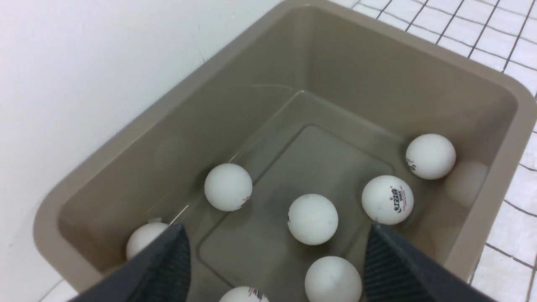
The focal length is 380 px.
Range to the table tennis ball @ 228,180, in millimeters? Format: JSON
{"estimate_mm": 300}
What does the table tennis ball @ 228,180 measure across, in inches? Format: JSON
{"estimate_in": 1.5}
